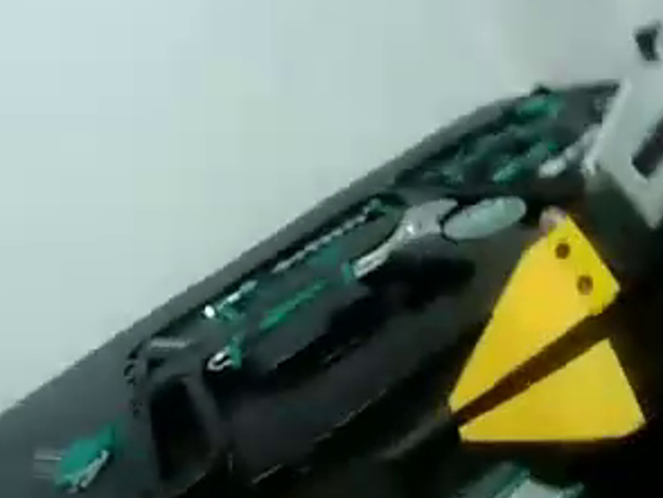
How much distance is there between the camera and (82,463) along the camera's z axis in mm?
298

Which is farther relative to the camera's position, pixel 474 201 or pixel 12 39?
pixel 12 39

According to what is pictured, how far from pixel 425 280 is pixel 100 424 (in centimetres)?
29.4

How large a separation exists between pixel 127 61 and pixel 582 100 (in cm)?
57.4

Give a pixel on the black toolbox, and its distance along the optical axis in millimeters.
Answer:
[296, 399], 195 millimeters

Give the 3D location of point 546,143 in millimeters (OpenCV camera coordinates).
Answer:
(185, -96, 373)

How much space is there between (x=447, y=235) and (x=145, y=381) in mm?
219

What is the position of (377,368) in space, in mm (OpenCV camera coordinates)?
(19, 47, 189)

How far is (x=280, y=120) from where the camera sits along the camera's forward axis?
69.8 cm

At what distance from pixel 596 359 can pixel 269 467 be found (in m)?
0.120

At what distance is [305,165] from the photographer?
720mm

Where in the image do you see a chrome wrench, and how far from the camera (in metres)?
(413, 228), 0.320 metres

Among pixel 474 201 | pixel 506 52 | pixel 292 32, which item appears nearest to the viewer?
pixel 474 201

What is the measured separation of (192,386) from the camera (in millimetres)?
255

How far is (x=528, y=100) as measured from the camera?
21.30 inches

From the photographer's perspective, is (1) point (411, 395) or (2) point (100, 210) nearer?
(1) point (411, 395)

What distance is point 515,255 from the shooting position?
0.221 meters

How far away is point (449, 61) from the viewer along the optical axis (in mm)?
810

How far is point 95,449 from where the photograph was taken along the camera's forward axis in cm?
30.7
